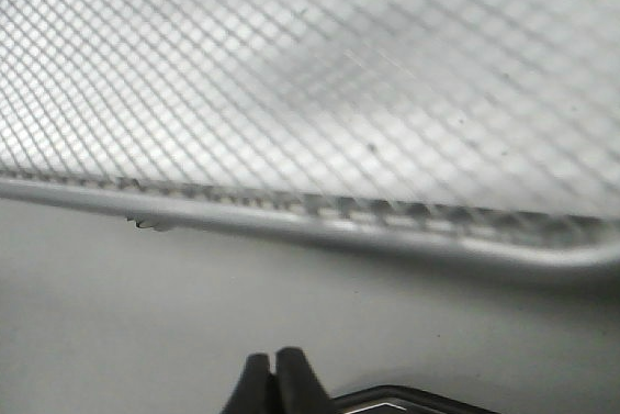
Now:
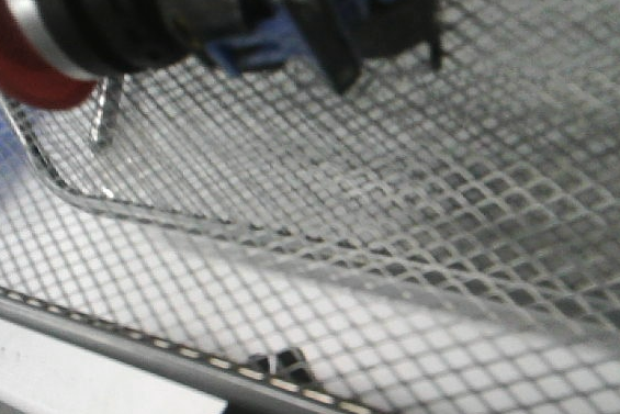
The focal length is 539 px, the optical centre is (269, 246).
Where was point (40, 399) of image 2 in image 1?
[58, 154]
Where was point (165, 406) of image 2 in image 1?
[156, 123]
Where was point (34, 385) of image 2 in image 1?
[52, 145]
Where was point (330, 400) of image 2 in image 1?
on the gripper
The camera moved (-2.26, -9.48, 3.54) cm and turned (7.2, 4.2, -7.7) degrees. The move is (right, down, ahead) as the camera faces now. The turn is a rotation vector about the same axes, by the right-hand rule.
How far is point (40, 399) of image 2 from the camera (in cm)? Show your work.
In image 1: (58, 154)
Lens distortion: small
Without the rotation = (58, 154) rotated by (-7.2, -4.2, 7.7) degrees = (25, 190)
Disparity in y = 190 − 399 = -209 px
Pixels from centre = 190 − 246 = -56 px
Depth = (focal length × move down − pixels from centre × move ahead) / disparity = (539 × (-9.48) − (-56) × 3.54) / (-209) = (-5109.72 − (-198.24)) / (-209) = -4911.48 / (-209) = 23.5 cm
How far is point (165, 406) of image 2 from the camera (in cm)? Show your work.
In image 1: (156, 123)
Lens distortion: small
Without the rotation = (156, 123) rotated by (-7.2, -4.2, 7.7) degrees = (130, 175)
Disparity in y = 175 − 406 = -231 px
Pixels from centre = 175 − 246 = -71 px
Depth = (focal length × move down − pixels from centre × move ahead) / disparity = (539 × (-9.48) − (-71) × 3.54) / (-231) = (-5109.72 − (-251.34)) / (-231) = -4858.38 / (-231) = 21.0 cm
